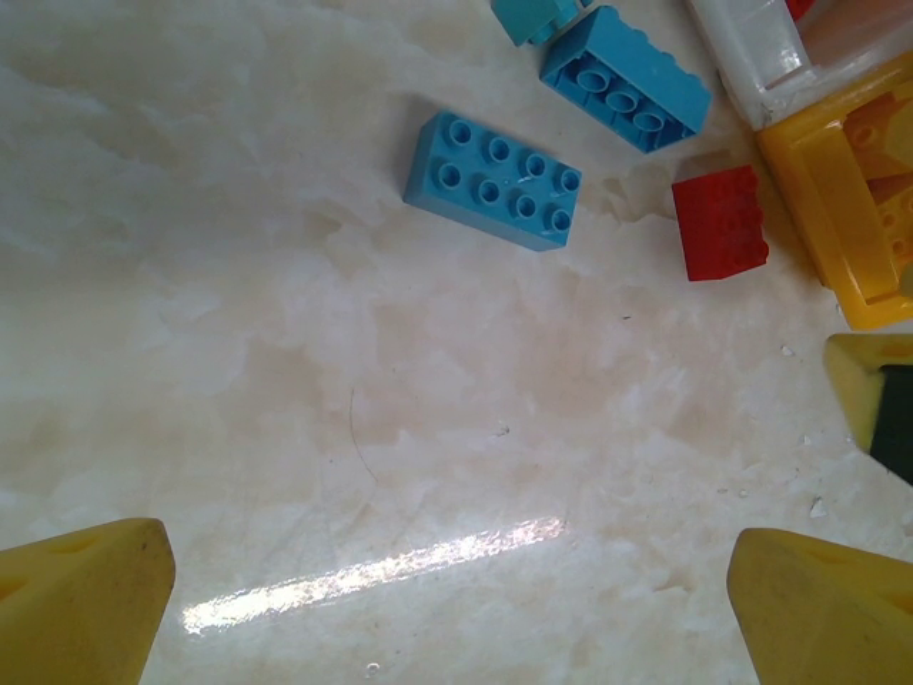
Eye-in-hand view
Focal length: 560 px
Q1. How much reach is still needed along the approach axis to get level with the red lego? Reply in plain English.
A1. About 18.4 centimeters along the axis.

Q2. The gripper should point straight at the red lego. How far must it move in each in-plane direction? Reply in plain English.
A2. 12.2 centimeters to the right and 1.3 centimeters up, then it's aligned.

